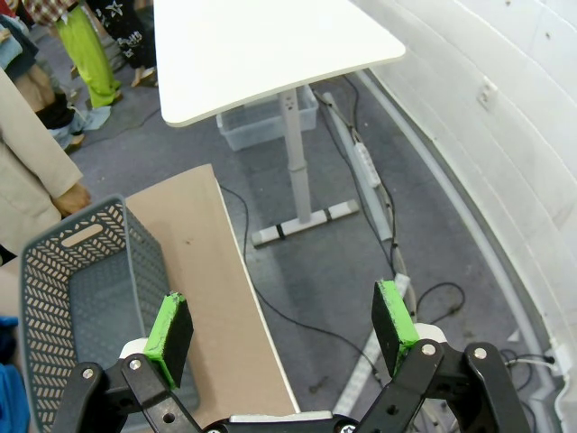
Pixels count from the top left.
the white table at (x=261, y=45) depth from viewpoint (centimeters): 81
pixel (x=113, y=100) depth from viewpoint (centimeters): 205
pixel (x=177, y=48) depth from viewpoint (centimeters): 87
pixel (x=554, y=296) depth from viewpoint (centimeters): 88
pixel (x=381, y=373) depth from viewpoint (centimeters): 110
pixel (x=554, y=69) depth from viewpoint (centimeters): 62
